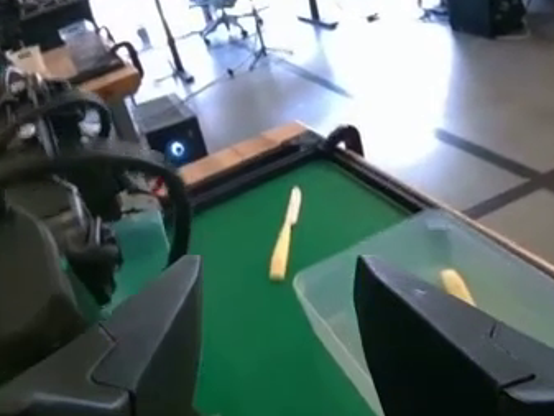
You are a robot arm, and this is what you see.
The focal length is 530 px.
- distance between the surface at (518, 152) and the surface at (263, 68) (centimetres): 247
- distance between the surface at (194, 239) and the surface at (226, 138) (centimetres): 266
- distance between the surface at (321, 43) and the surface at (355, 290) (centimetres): 473
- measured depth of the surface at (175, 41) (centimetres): 442
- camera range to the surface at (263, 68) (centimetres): 442
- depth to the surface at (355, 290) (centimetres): 11
